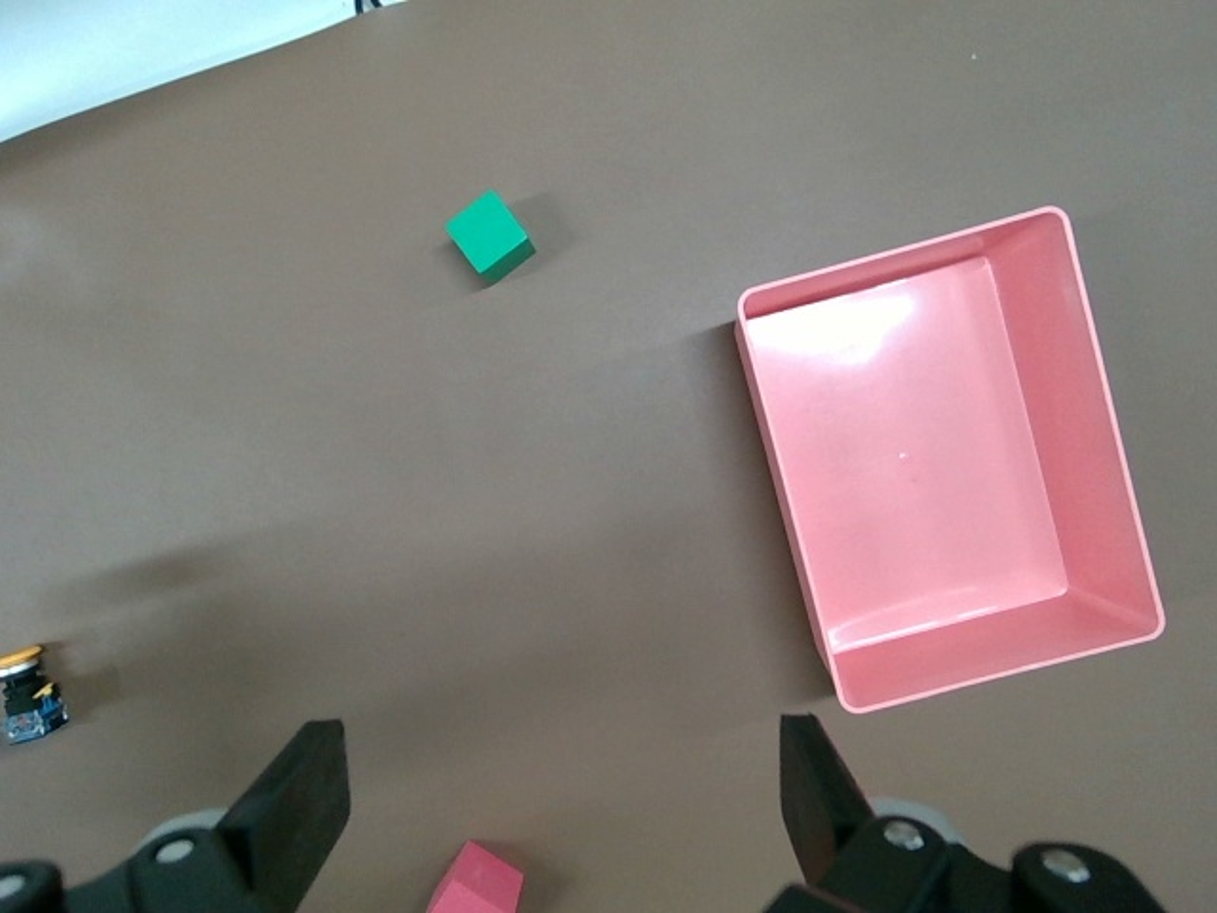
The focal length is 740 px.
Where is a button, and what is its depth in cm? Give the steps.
Pixel: (29, 700)
Opposite edges: (15, 653), (40, 737)
Size in pixels = sqrt((40 - 15)^2 + (737 - 653)^2) = 88 px
Actual size ≈ 7.7 cm
Distance = focal length * actual size / size in pixels = 740 * 7.7 / 88 = 64.8 cm
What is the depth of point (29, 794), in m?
0.67
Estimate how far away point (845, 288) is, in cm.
60.0
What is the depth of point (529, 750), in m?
0.65
